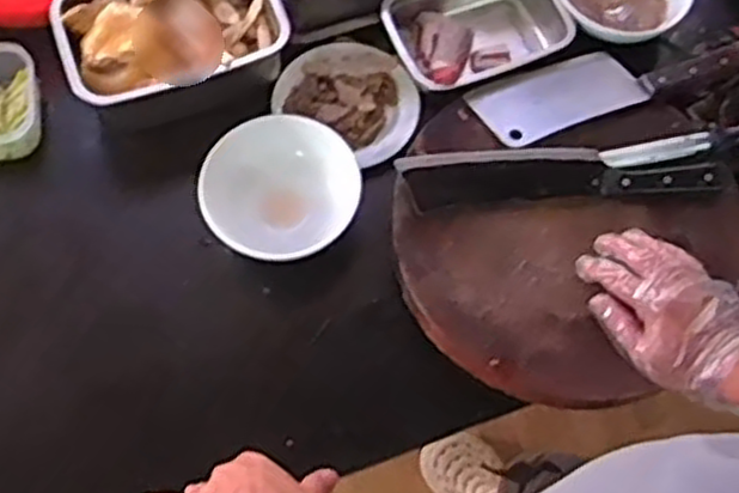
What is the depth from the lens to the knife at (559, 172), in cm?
83.7
